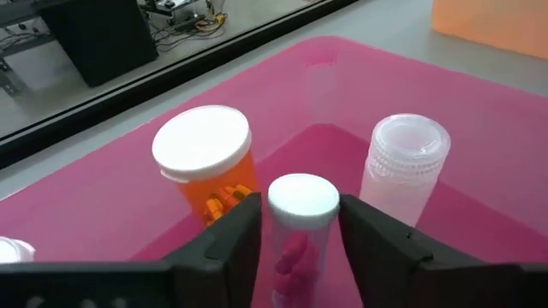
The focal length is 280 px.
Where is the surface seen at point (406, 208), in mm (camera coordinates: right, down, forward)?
(63, 25, 133)

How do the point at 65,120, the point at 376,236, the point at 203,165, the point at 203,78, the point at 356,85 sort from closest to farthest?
the point at 376,236, the point at 203,165, the point at 356,85, the point at 65,120, the point at 203,78

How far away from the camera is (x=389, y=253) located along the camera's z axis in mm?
68

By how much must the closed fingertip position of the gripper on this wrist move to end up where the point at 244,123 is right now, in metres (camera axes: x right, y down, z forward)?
(-0.025, -0.035, 0.023)

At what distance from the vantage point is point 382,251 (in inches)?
2.81

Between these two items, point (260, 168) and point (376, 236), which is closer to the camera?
point (376, 236)

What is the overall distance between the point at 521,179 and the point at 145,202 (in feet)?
0.661

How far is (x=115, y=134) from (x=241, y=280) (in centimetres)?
23.3

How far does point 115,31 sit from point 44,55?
1.136m

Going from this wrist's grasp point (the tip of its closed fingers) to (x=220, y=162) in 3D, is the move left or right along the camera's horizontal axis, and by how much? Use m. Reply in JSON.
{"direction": "left", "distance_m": 0.034}

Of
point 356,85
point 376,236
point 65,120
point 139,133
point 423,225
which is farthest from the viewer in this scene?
point 65,120

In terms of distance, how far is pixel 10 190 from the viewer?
0.216 m

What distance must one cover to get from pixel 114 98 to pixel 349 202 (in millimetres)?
258

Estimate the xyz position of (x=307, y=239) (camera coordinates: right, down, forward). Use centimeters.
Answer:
(1.1, 3.0, 10.1)

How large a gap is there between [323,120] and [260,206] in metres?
0.147

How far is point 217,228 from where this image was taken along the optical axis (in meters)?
0.075

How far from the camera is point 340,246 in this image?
0.507 feet

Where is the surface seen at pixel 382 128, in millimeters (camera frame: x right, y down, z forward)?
(49, -13, 127)

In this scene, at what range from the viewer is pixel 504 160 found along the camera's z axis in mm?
146

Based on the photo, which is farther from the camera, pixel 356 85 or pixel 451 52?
pixel 451 52

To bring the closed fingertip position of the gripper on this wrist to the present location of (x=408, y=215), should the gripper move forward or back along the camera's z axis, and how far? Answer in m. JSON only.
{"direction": "forward", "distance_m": 0.029}

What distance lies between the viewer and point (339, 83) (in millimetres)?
200

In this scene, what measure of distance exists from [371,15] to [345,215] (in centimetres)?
35.8

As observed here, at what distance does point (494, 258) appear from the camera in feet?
0.461

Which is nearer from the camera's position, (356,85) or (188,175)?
(188,175)

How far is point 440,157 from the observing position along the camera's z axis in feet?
0.376

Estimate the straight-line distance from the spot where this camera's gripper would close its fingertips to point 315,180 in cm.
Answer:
1.1
